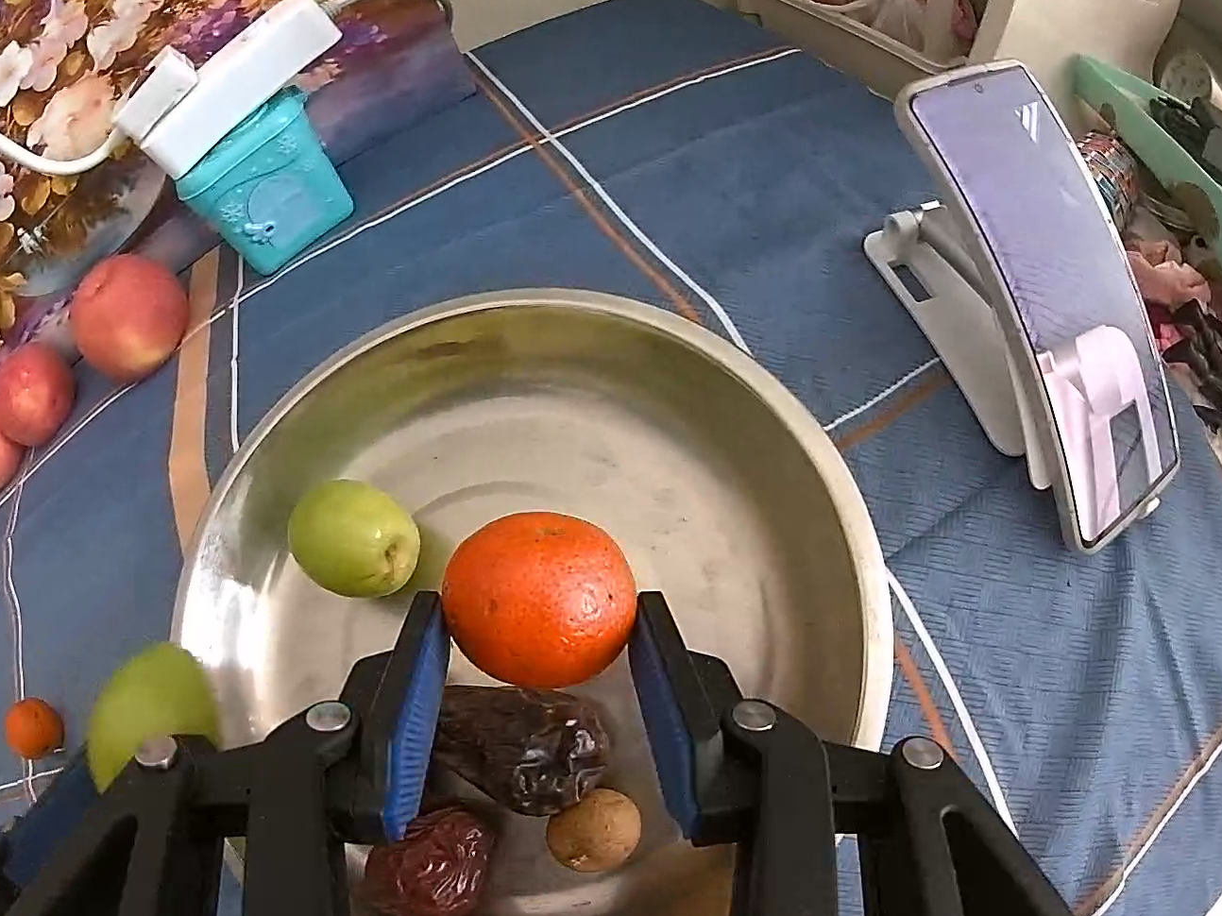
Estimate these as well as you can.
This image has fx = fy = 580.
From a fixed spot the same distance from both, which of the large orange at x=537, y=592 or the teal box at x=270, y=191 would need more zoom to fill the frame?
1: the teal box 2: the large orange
2

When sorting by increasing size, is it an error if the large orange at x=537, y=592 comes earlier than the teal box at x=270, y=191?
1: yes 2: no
2

